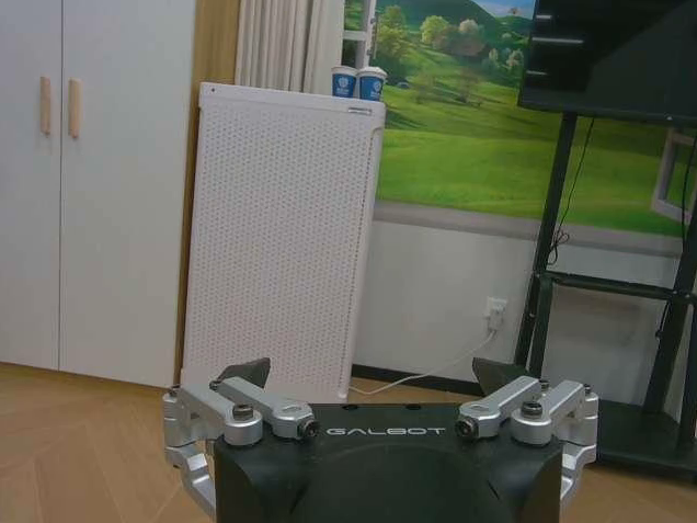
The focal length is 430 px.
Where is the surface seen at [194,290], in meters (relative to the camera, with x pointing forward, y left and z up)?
(1.382, 0.494, -0.092)

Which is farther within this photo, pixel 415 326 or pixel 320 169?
pixel 415 326

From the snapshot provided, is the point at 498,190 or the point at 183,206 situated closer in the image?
the point at 183,206

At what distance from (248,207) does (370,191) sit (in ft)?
1.24

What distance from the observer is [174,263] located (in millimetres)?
1357

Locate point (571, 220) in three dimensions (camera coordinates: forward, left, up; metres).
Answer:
(1.703, -0.883, 0.160)

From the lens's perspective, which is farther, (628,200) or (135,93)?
(628,200)

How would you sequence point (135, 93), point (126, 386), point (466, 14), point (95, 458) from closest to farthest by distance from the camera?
point (95, 458)
point (135, 93)
point (126, 386)
point (466, 14)

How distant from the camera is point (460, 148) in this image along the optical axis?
66.99 inches

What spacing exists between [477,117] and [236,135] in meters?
0.94

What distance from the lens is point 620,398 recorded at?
178.9 cm

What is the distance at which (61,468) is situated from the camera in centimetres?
109.9

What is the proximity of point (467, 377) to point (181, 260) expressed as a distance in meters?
1.25

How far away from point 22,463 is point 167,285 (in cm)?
58.2

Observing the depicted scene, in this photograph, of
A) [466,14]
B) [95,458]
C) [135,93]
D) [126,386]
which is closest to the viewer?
[95,458]

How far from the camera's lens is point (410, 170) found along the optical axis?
1.73m

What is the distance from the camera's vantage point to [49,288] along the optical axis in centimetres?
140.1

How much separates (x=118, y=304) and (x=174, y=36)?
2.750 feet

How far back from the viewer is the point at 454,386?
184.6 centimetres

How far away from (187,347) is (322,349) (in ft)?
1.47

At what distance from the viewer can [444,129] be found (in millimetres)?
1697

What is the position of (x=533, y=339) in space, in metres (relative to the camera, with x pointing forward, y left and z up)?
(1.525, -0.656, -0.277)

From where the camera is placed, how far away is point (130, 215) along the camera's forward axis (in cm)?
134.4
